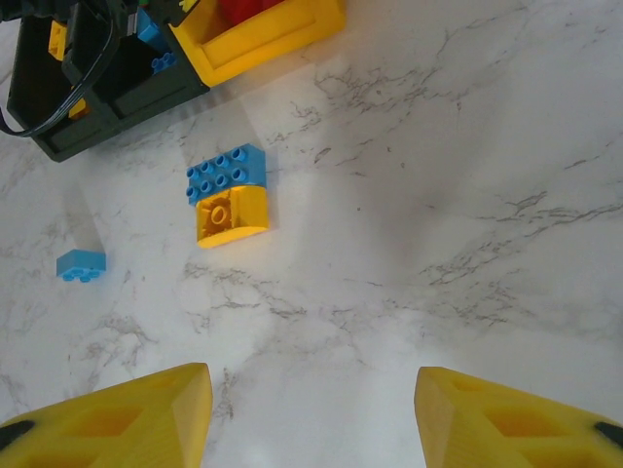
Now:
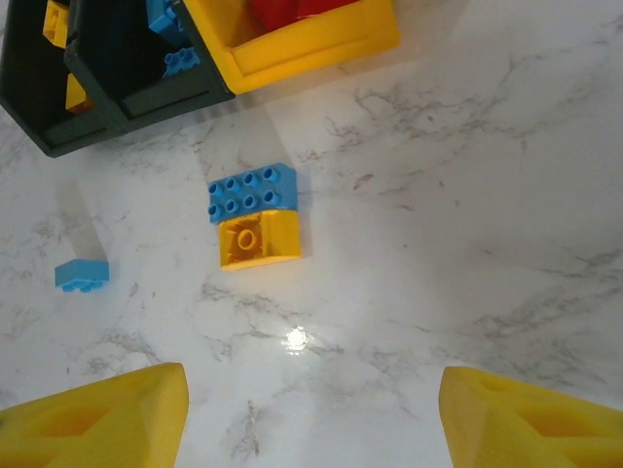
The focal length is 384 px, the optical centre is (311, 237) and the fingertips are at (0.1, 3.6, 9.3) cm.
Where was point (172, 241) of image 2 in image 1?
[160, 228]
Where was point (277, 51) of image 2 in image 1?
[241, 42]
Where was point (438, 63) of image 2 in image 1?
[385, 43]
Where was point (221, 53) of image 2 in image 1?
[193, 49]
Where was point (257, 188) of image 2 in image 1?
[228, 168]
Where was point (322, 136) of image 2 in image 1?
[287, 119]
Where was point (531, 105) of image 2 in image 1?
[465, 70]
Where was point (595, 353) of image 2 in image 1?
[526, 289]
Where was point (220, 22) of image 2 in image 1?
[193, 24]
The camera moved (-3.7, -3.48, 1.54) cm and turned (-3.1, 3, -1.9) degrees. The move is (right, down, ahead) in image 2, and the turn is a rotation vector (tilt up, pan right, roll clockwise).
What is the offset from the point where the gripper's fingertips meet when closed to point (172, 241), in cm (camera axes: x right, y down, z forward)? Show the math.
In image 1: (160, 228)
Lens distortion: small
With the camera's turn undone = (160, 228) rotated by (3.1, -3, 1.9) degrees = (136, 201)
Shift in y = 201 - 241 = -40 px
Pixels from centre = 201 - 237 = -36 px
Depth = (focal length · move down - pixels from centre · move ahead) / shift = (384 · (-3.48) - (-36) · 1.54) / (-40) = (-1336.32 - (-55.44)) / (-40) = -1280.88 / (-40) = 32.0 cm
Right of the camera = (x - centre x) · depth / focal length = (172 - 311) · 32.0 / 384 = -11.6 cm
Down from the camera = (y - centre y) · depth / focal length = (241 - 237) · 32.0 / 384 = 0.3 cm
From the fingertips = (right, down, depth) - fingertips = (-11.6, 0.3, 32.0) - (0.1, 3.6, 9.3) = (-11.7, -3.3, 22.7) cm
Would closing now pinch that exact spot? no
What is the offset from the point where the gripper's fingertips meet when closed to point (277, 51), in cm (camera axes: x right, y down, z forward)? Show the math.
In image 1: (241, 42)
Lens distortion: small
With the camera's turn undone = (241, 42) rotated by (3.1, -3, 1.9) degrees = (225, 10)
Shift in x = 225 - 277 = -52 px
Pixels from centre = 225 - 311 = -86 px
Depth = (focal length · move right - pixels from centre · move ahead) / shift = (384 · (-3.7) - (-86) · 1.54) / (-52) = (-1420.8 - (-132.44)) / (-52) = -1288.36 / (-52) = 24.8 cm
Right of the camera = (x - centre x) · depth / focal length = (277 - 311) · 24.8 / 384 = -2.2 cm
Down from the camera = (y - centre y) · depth / focal length = (51 - 237) · 24.8 / 384 = -12.0 cm
From the fingertips = (right, down, depth) - fingertips = (-2.2, -12.0, 24.8) - (0.1, 3.6, 9.3) = (-2.3, -15.6, 15.5) cm
Would closing now pinch that exact spot? no
